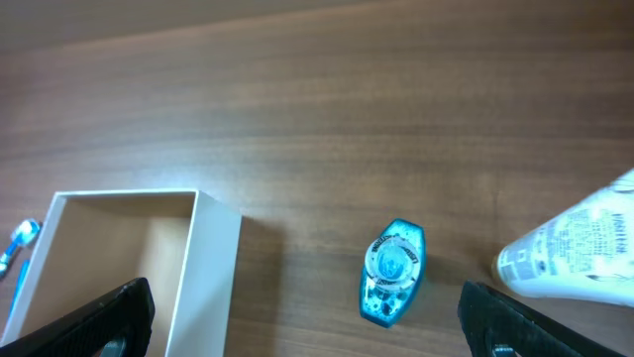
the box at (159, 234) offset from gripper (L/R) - left by 20.7 centimetres
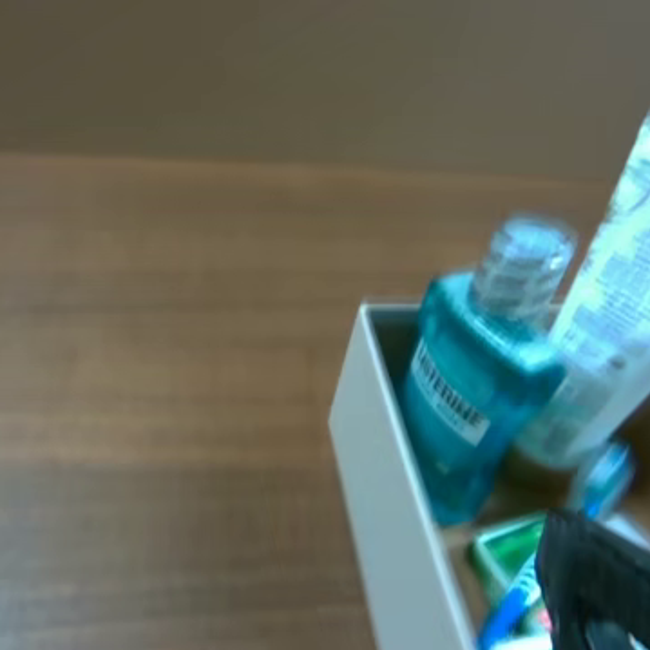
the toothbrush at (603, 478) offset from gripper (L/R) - right by 17.8 centimetres
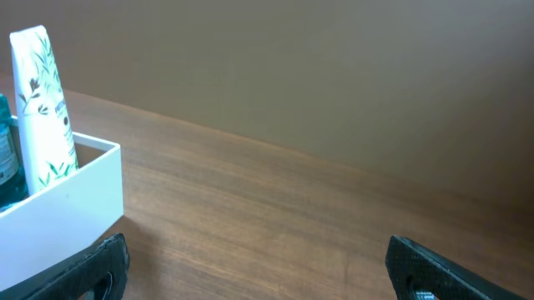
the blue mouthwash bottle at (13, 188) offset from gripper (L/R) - left by 29.4 centimetres
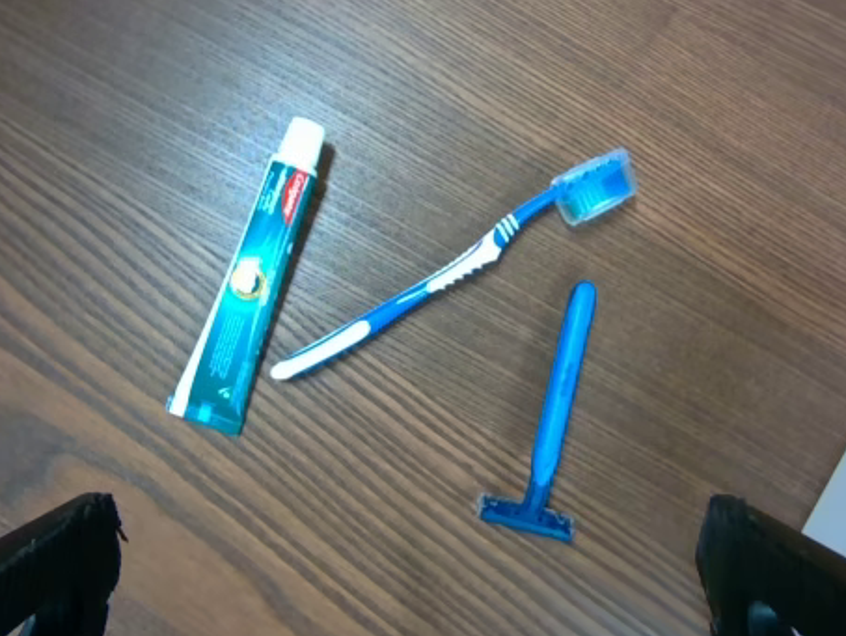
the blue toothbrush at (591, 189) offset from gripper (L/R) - right by 8.1 centimetres
